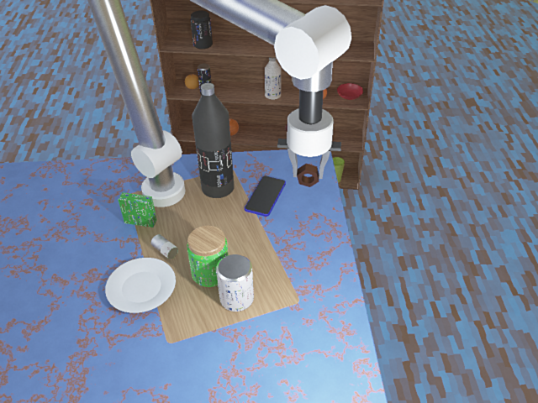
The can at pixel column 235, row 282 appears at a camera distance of 1.12 meters.
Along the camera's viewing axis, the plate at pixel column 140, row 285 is 1.24 meters out.
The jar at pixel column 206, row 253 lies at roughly 1.16 meters from the camera.
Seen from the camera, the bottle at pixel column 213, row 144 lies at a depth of 1.33 meters.
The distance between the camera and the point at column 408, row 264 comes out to 2.27 meters.
